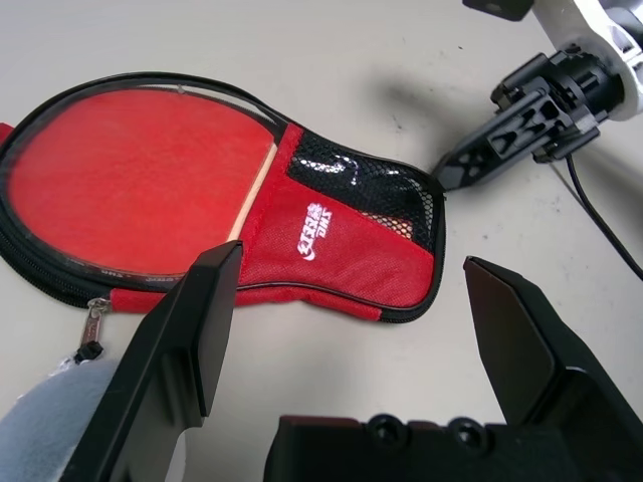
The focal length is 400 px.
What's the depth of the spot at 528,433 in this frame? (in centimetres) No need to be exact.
Around 6 centimetres.
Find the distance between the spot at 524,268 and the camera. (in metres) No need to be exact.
About 0.29 metres from the camera.
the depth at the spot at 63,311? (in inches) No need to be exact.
Approximately 9 inches.
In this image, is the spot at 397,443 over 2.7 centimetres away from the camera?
Yes.
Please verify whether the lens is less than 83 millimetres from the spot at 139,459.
Yes.
